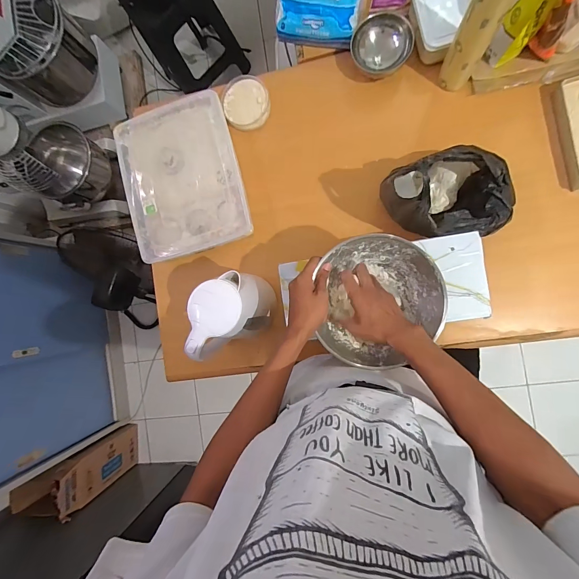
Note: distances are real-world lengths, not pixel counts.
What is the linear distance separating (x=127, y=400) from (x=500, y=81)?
6.109ft

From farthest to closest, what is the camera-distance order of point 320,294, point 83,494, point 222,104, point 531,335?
point 83,494 → point 222,104 → point 531,335 → point 320,294

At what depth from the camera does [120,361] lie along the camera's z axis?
155.5cm

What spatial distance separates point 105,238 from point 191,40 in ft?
3.272

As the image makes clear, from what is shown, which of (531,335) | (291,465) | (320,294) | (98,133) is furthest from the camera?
(98,133)

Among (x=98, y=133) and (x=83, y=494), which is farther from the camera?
(x=98, y=133)

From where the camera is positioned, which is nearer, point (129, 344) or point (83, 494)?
point (83, 494)

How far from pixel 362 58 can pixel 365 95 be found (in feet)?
0.233

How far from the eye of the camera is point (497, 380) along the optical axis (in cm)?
136.5

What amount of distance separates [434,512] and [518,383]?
1392 mm

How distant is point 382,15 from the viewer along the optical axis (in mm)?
660

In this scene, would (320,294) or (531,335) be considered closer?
(320,294)

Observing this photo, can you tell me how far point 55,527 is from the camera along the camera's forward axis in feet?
3.940

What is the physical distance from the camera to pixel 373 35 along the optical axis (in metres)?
0.678

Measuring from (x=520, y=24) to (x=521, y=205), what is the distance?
1.112 feet

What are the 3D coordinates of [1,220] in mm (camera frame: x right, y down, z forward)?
(-1203, -290, 1309)

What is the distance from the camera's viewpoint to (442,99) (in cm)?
71.0

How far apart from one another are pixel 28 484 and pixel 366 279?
1.549 meters

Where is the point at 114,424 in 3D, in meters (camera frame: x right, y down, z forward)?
(-0.855, 0.660, 1.532)

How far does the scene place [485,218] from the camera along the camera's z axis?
0.569m

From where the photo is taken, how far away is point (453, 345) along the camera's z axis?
71.0 cm

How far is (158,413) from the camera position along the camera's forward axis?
1663 mm

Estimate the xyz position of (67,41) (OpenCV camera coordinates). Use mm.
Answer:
(-815, -909, 1150)
